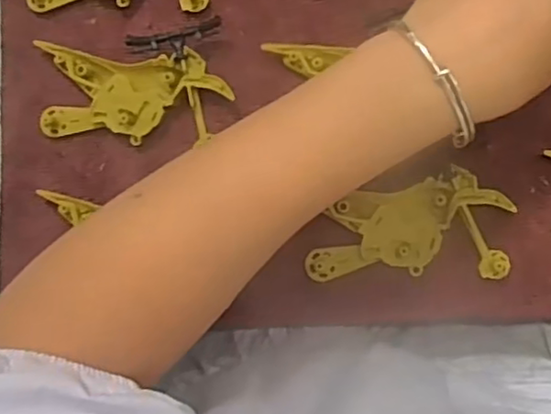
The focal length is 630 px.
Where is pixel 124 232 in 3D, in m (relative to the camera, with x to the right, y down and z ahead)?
(-0.057, 0.009, 0.247)

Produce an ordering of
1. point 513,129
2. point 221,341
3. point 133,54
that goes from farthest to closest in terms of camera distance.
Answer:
point 221,341 > point 133,54 > point 513,129

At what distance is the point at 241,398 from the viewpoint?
1.046 ft

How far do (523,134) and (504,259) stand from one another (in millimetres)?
62

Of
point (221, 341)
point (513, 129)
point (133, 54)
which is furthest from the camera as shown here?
point (221, 341)

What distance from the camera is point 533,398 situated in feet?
0.997

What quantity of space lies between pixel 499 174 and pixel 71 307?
7.92 inches

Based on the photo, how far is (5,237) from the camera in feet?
1.134

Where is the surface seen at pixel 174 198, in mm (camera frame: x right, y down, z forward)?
(-38, -4, 247)

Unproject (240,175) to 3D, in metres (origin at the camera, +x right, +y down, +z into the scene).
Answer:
(-0.013, -0.013, 0.244)

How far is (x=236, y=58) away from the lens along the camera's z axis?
323mm

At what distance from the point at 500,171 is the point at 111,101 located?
200 mm

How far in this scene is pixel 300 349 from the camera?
0.349 meters

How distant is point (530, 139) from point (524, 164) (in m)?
0.012

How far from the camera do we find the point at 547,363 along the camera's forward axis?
335mm

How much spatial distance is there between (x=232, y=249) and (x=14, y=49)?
18.4cm

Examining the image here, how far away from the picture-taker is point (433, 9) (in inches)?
9.28

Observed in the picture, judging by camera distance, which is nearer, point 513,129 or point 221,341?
point 513,129

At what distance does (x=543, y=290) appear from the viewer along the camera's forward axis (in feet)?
0.990

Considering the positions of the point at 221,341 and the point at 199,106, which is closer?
the point at 199,106

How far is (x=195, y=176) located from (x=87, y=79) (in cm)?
11.9

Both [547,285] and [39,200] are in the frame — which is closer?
[547,285]

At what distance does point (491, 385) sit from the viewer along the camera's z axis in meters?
0.315
